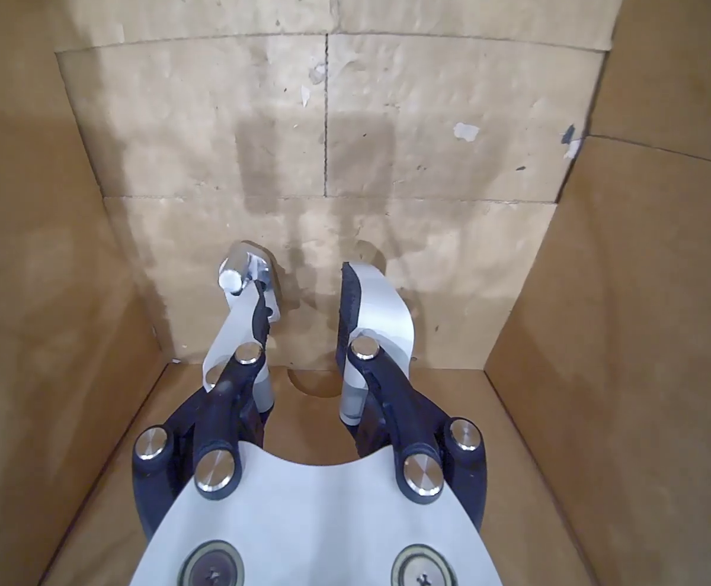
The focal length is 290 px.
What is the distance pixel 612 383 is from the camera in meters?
0.117

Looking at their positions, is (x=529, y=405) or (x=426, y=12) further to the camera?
(x=529, y=405)

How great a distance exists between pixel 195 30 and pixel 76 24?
0.046 meters

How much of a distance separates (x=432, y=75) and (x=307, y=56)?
0.049 metres

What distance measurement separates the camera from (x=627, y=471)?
0.109m

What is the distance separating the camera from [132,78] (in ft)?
0.332

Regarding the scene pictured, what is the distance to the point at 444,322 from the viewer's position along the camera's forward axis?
182 millimetres

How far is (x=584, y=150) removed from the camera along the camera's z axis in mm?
126

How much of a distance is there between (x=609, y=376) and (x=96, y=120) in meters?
0.235

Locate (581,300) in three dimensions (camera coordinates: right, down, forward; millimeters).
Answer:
(97, 4, 132)

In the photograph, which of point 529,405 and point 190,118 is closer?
point 190,118

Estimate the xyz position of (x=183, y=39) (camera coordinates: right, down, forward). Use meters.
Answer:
(-0.064, -0.095, 0.096)

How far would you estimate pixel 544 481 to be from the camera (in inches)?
5.91

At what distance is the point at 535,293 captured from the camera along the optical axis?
0.160 metres

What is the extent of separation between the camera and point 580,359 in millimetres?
132
